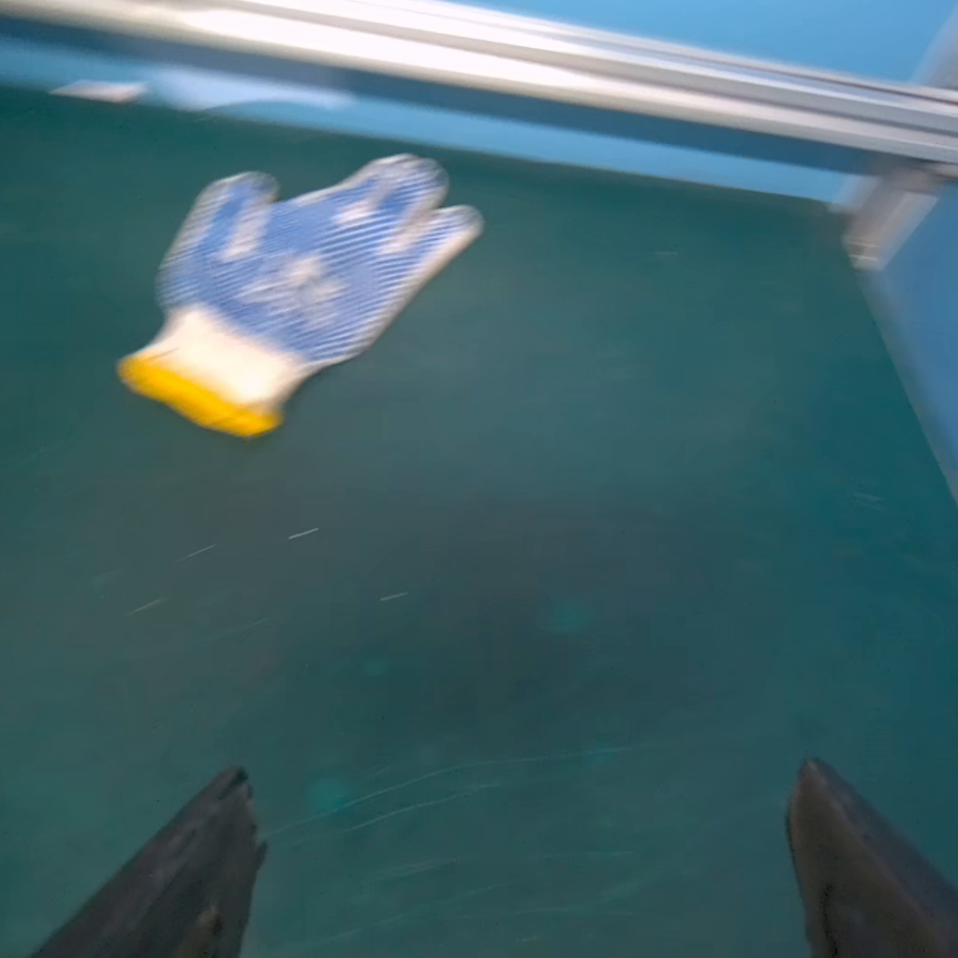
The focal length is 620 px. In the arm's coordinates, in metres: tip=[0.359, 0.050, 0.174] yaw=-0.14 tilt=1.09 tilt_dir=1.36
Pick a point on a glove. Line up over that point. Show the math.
Glove: at (293, 290)
Going straight down, the gripper lands at: (442, 884)
Offset right in the picture ~ -0.104 m
Offset up in the picture ~ 0.256 m
Picture right, in the arm's axes = (cos(yaw), sin(yaw)) = (cos(-0.14), sin(-0.14)) = (0.990, -0.140)
Picture up, in the arm's axes = (-sin(yaw), cos(yaw)) = (0.140, 0.990)
Move = offset right * picture right + offset up * picture up = -0.104 * (0.990, -0.140) + 0.256 * (0.140, 0.990) = (-0.067, 0.268) m
Goal = tip + move = (0.359, 0.050) + (-0.067, 0.268) = (0.292, 0.318) m
Length of the move = sqrt((-0.067)**2 + 0.268**2) = 0.276 m
Lined up already (within 0.02 m)? 0.276 >= 0.02, so no
